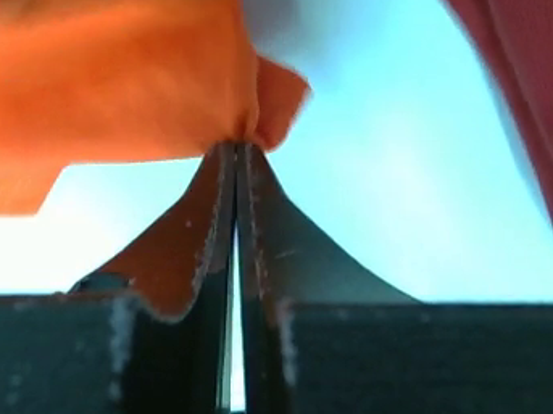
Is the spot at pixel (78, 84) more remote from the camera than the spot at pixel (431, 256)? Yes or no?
No.

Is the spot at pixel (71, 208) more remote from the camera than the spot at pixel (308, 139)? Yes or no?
Yes.

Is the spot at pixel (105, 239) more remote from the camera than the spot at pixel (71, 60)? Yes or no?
Yes.

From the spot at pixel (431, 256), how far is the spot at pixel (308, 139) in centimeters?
5.7 cm.

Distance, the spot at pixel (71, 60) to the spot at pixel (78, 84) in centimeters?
0.7 cm.

